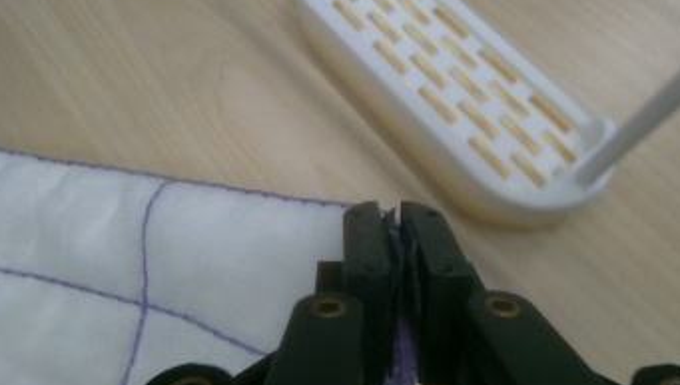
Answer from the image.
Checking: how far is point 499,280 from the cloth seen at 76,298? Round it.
6 inches
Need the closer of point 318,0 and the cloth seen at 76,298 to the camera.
The cloth seen at 76,298
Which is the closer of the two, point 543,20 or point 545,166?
Point 545,166
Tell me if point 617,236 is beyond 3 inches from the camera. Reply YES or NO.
YES
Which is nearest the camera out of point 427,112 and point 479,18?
Point 427,112
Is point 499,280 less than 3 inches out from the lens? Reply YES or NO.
NO
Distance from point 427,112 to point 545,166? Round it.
2 inches
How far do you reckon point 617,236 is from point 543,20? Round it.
5 inches
